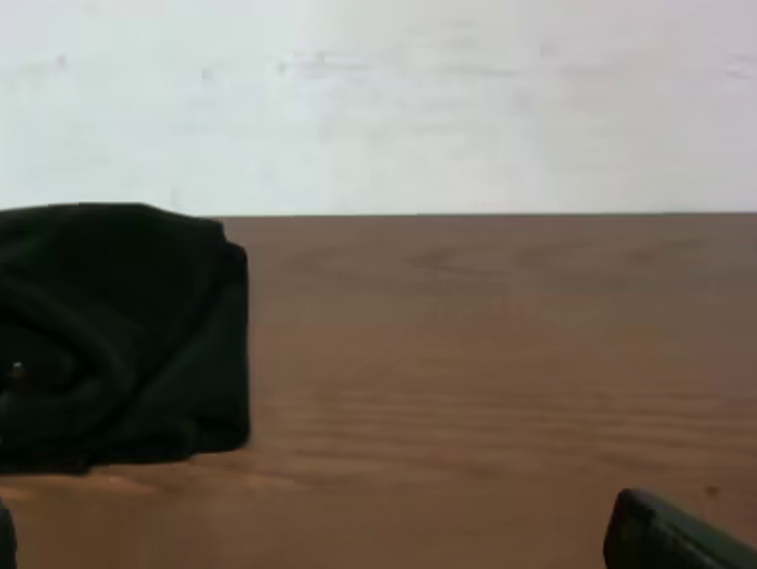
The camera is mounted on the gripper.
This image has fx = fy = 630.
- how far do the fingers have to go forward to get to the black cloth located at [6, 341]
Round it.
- 0.22 m
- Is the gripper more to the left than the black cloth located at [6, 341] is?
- Nope
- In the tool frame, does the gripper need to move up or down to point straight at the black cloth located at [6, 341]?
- Down
